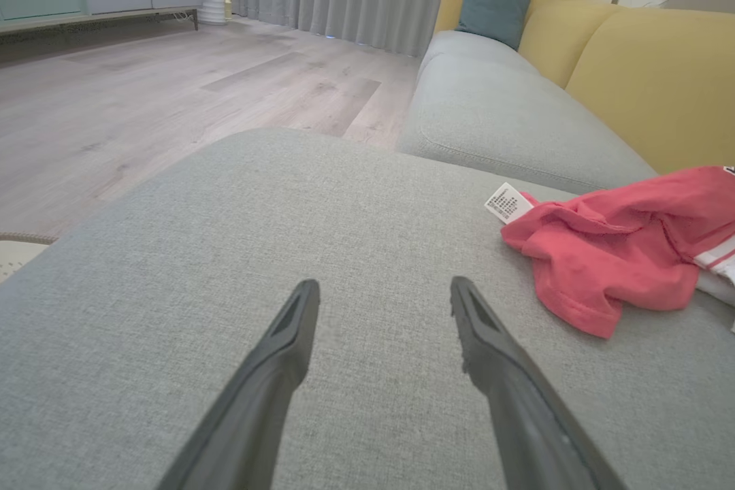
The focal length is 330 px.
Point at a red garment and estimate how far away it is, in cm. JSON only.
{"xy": [614, 242], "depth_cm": 26.9}
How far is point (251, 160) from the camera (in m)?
0.354
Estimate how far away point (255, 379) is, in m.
0.070
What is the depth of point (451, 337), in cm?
21.1
